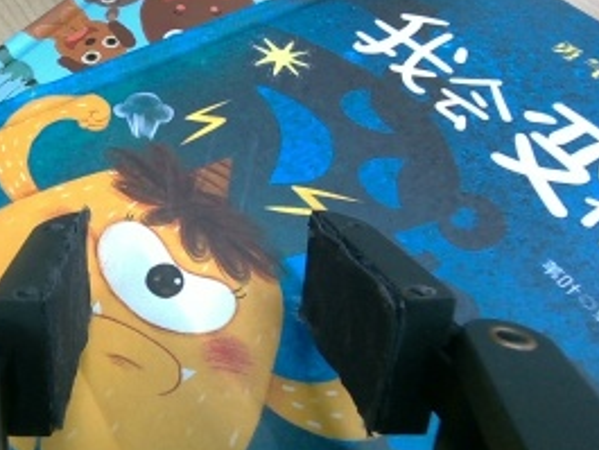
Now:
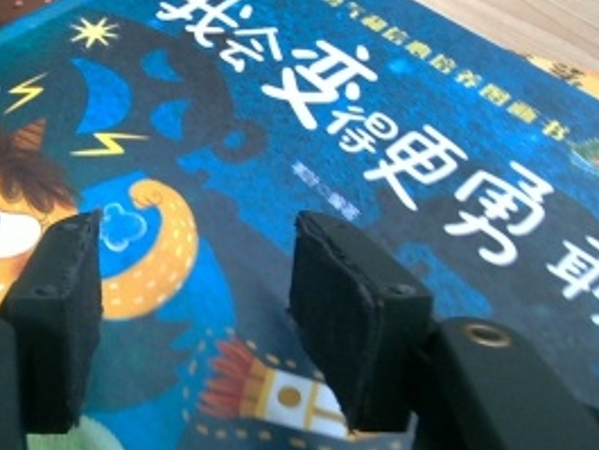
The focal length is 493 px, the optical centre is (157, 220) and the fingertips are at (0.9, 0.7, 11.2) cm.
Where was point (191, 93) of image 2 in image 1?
[405, 151]
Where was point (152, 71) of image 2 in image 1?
[355, 115]
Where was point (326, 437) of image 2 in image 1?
out of view
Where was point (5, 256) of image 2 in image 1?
[194, 332]
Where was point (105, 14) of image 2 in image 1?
[291, 37]
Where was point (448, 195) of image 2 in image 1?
out of view
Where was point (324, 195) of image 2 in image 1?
[589, 310]
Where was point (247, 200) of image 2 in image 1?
[489, 301]
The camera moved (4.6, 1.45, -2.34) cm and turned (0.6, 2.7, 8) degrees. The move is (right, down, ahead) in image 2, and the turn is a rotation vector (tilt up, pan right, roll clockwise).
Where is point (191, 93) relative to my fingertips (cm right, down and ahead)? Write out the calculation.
Match in image 1: (405, 151)
Lens distortion: small
Corrected for the turn = (405, 151) rotated by (-0.6, -2.7, -8) degrees = (365, 126)
Disparity in x = 365 - 191 = 174 px
Pixels from centre = 365 - 157 = 208 px
Depth = (focal length * move right - pixels from centre * move ahead) / disparity = (493 * 4.6 - 208 * (-2.34)) / 174 = (2267.8 - (-486.72)) / 174 = 2754.52 / 174 = 15.8 cm
Right of the camera = (x - centre x) * depth / focal length = (191 - 157) * 15.8 / 493 = 1.1 cm
Down from the camera = (y - centre y) * depth / focal length = (93 - 220) * 15.8 / 493 = -4.1 cm
From the fingertips = (right, down, depth) - fingertips = (1.1, -4.1, 15.8) - (0.9, 0.7, 11.2) = (0.2, -4.8, 4.6) cm
Between the fingers? no
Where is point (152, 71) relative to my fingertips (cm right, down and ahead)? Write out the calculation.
Match in image 1: (355, 115)
Lens distortion: small
Corrected for the turn = (355, 115) rotated by (-0.6, -2.7, -8) degrees = (312, 98)
Disparity in x = 312 - 152 = 160 px
Pixels from centre = 312 - 157 = 155 px
Depth = (focal length * move right - pixels from centre * move ahead) / disparity = (493 * 4.6 - 155 * (-2.34)) / 160 = (2267.8 - (-362.7)) / 160 = 2630.5 / 160 = 16.4 cm
Right of the camera = (x - centre x) * depth / focal length = (152 - 157) * 16.4 / 493 = -0.2 cm
Down from the camera = (y - centre y) * depth / focal length = (71 - 220) * 16.4 / 493 = -5.0 cm
From the fingertips = (right, down, depth) - fingertips = (-0.2, -5.0, 16.4) - (0.9, 0.7, 11.2) = (-1.1, -5.7, 5.2) cm
Between the fingers? no
